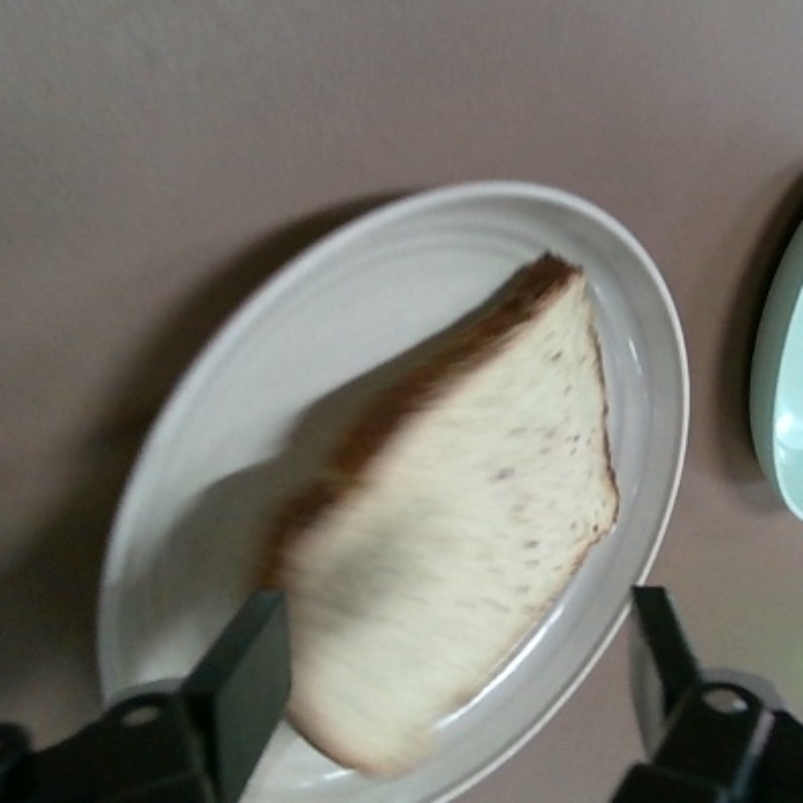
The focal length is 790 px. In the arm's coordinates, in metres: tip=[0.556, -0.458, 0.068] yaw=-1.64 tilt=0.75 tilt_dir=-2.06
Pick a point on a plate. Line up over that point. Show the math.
Plate: pixel (223, 439)
Spot straight below the gripper: (340, 516)
Offset right in the picture: about -0.022 m
Offset up in the picture: about 0.026 m
Picture right, in the arm's axes = (cos(yaw), sin(yaw)) = (cos(-1.64), sin(-1.64)) = (-0.069, -0.998)
Picture up, in the arm's axes = (-sin(yaw), cos(yaw)) = (0.998, -0.069)
Move = offset right * picture right + offset up * picture up = -0.022 * (-0.069, -0.998) + 0.026 * (0.998, -0.069) = (0.027, 0.020) m
New position = tip + move = (0.556, -0.458) + (0.027, 0.020) = (0.583, -0.438) m
Distance to move = sqrt(0.027^2 + 0.020^2) = 0.034 m
Lined up before moving (within 0.02 m)? 0.034 >= 0.02, so no
